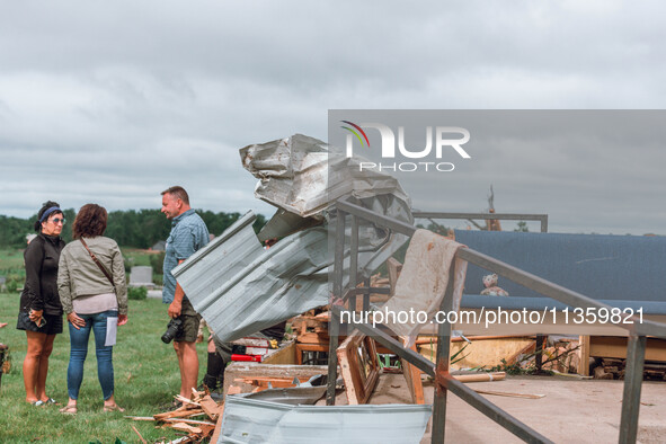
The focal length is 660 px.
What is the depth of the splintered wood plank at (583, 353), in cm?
614.8
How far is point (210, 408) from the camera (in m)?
5.389
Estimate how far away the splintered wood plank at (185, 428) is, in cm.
518.4
